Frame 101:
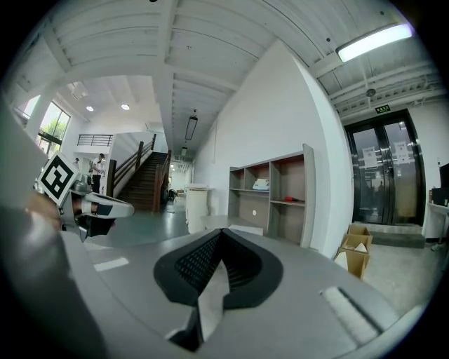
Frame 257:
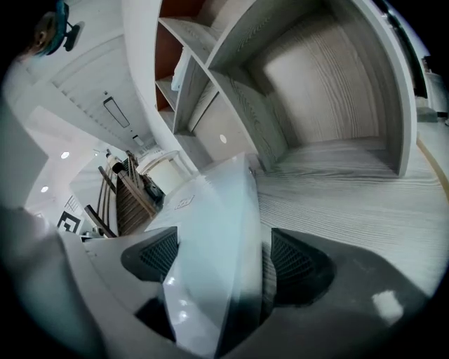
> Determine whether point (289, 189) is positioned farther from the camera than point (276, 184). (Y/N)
N.
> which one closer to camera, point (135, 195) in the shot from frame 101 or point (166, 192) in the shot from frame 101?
point (135, 195) in the shot from frame 101
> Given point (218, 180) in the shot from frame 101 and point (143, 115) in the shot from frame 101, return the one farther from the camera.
point (143, 115) in the shot from frame 101
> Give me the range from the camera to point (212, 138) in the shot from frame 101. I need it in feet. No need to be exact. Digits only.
8
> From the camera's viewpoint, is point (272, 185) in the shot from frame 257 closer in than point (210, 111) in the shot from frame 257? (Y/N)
Y.
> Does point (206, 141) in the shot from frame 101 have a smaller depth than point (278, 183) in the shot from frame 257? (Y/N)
N.
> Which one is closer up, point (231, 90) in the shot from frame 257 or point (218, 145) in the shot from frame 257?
point (231, 90) in the shot from frame 257
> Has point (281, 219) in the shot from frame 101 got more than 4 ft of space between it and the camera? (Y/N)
N.
